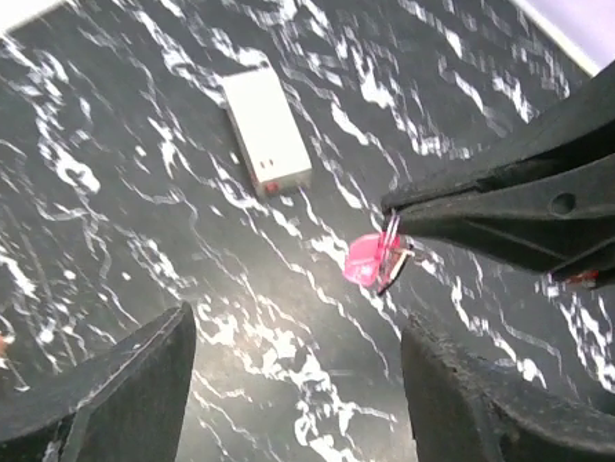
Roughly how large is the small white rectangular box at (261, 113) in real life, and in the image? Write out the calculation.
True span ~ 12.1 cm
Edges: (248, 72), (286, 187)
Span in pixels = sqrt((286 - 248)**2 + (187 - 72)**2) = 121 px
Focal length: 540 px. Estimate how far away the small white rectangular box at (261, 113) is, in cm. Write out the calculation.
Depth = focal length * true span / span in pixels = 540 * 12.1 / 121 = 54.0 cm
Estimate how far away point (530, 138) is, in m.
0.208
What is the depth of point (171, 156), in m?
0.528
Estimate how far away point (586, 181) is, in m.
0.187
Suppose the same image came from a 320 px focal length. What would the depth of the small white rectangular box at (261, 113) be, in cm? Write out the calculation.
Depth = focal length * true span / span in pixels = 320 * 12.1 / 121 = 32.0 cm
